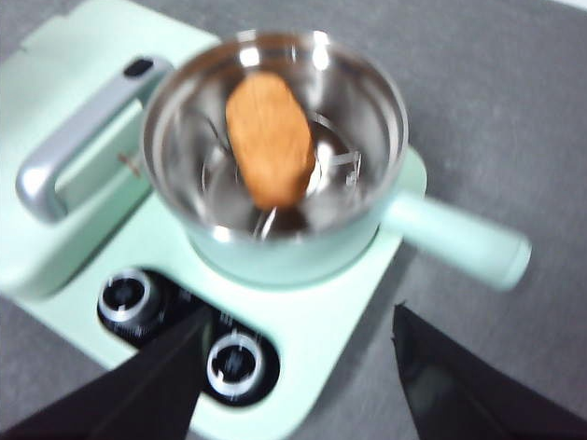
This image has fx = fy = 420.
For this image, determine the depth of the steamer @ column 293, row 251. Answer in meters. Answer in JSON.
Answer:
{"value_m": 0.226}
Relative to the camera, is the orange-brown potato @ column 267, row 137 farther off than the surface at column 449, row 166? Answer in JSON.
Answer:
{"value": false}
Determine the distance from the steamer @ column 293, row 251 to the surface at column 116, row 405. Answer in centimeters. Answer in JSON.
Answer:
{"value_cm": 15.6}
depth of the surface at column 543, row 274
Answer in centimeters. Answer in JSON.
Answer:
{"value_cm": 34.6}
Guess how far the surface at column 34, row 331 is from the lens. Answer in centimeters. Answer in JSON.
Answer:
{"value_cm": 34.4}
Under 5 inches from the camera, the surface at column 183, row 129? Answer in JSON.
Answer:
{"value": false}
